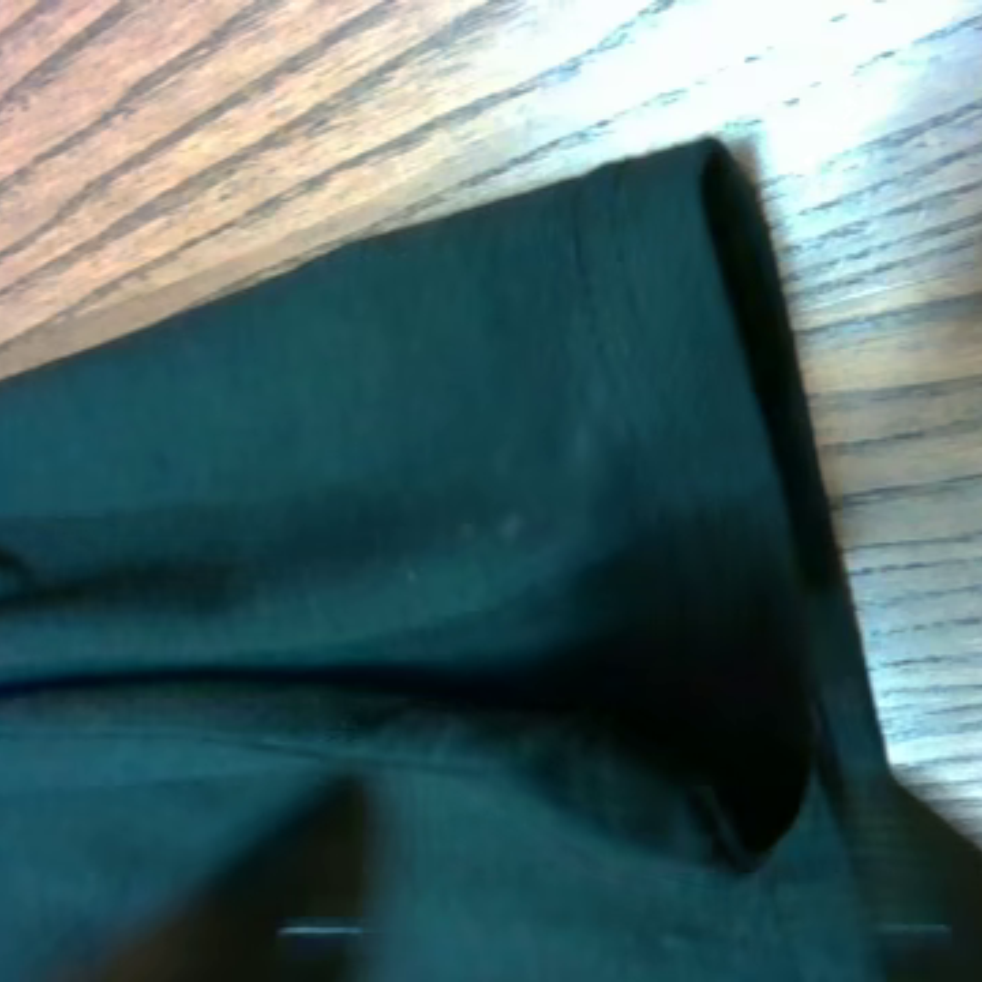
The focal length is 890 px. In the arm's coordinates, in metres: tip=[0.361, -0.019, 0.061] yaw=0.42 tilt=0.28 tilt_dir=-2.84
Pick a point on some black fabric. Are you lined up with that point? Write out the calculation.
Black fabric: at (380, 541)
Where the gripper would land: (715, 565)
Offset right in the image ≈ -0.063 m
Offset up in the image ≈ -0.004 m
Image right, in the arm's axes = (cos(yaw), sin(yaw)) = (cos(0.42), sin(0.42)) = (0.913, 0.408)
Image up, in the arm's axes = (-sin(yaw), cos(yaw)) = (-0.408, 0.913)
Move = offset right · image right + offset up · image up = -0.063 · (0.913, 0.408) + (-0.004) · (-0.408, 0.913) = (-0.056, -0.029) m
Target = tip + move = (0.361, -0.019) + (-0.056, -0.029) = (0.305, -0.048) m
Length of the move = √((-0.056)² + (-0.029)²) = 0.063 m
Lined up (within 0.02 m)? 0.063 ≥ 0.02, so no
